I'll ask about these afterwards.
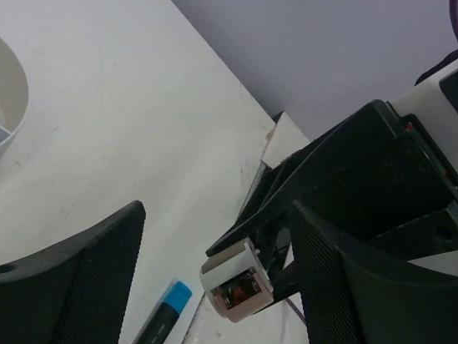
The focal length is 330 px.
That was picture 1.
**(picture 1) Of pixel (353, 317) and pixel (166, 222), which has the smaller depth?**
pixel (353, 317)

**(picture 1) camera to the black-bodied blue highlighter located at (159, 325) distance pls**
35.5 centimetres

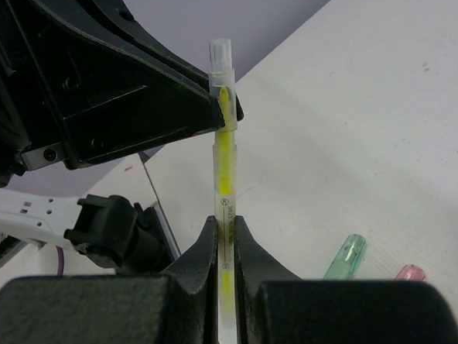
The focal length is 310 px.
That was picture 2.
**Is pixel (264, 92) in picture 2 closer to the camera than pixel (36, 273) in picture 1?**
nope

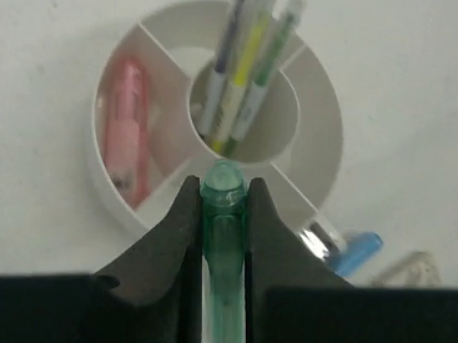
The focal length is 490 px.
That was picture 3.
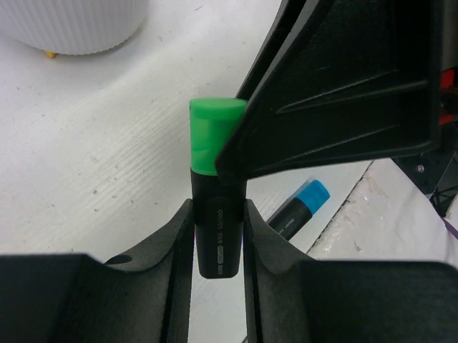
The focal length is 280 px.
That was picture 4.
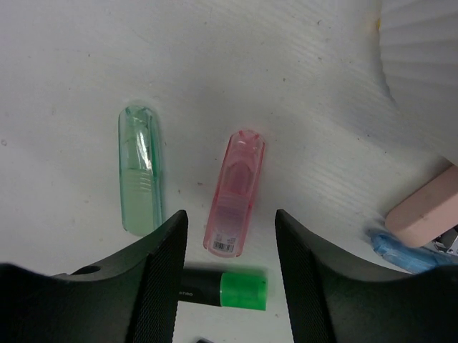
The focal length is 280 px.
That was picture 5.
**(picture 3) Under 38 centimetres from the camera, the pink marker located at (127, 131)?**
yep

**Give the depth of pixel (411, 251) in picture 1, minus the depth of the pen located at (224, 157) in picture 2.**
4.0 centimetres

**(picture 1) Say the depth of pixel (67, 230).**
34.2 centimetres

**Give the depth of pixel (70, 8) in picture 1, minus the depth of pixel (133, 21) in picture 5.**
31.2 centimetres

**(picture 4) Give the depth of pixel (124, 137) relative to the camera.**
25.7 centimetres

